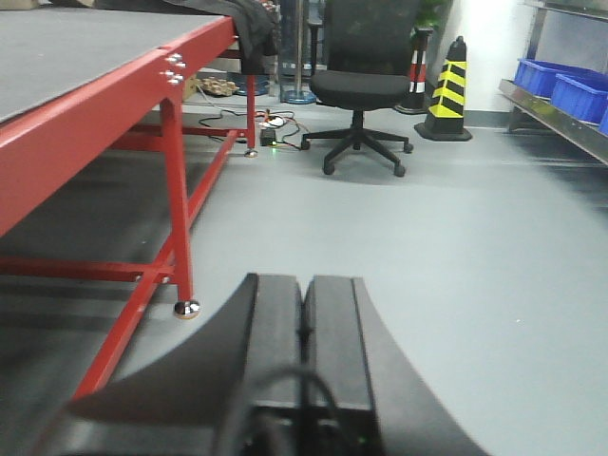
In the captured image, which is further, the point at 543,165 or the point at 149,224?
the point at 543,165

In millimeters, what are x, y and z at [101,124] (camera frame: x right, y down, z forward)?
(-303, -127, 744)

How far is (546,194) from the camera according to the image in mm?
2303

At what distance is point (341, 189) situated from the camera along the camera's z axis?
228.0 centimetres

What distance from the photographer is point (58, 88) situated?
2.295 ft

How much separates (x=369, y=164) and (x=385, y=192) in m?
0.36

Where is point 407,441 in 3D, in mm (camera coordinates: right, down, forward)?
(17, 35, 69)

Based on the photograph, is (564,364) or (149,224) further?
(149,224)

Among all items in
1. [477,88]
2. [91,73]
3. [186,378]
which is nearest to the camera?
[186,378]

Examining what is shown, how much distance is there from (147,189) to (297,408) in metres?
2.22

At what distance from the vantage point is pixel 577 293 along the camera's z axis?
1.58 m

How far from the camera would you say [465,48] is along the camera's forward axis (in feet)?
9.40

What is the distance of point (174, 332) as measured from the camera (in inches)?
53.13

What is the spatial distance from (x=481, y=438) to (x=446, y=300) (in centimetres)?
50.4

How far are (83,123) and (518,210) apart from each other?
197.5 cm

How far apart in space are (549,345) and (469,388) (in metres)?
0.33

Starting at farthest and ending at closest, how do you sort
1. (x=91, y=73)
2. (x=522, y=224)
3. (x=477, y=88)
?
(x=477, y=88) > (x=522, y=224) > (x=91, y=73)

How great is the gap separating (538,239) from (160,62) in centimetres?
162.0

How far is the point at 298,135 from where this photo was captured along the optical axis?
2.98m

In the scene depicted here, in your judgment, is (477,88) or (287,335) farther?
(477,88)

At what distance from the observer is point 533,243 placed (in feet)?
6.13

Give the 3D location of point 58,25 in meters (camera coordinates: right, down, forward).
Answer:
(-0.666, -0.512, 1.338)

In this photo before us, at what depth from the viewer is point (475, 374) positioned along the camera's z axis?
48.98 inches
